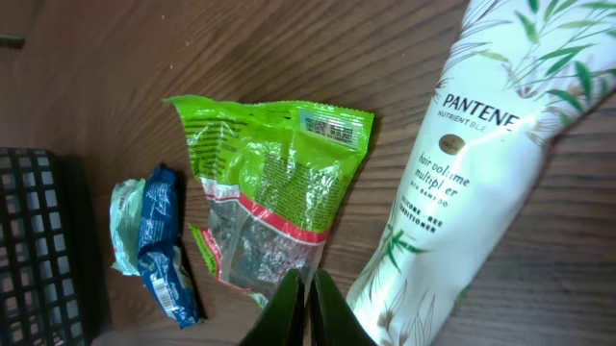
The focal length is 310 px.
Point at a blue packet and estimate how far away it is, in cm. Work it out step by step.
Location: (166, 278)
Opposite edges: (150, 177), (173, 318)
Size in pixels = √((173 - 150)² + (318 - 177)²) = 143 px
True size ≈ 15.6 cm
Distance = focal length · true size / size in pixels = 310 · 15.6 / 143 = 33.8 cm
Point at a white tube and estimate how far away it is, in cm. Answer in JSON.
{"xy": [529, 72], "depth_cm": 11.4}
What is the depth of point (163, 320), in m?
0.415
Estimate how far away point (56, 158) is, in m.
0.527
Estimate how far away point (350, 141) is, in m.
0.188
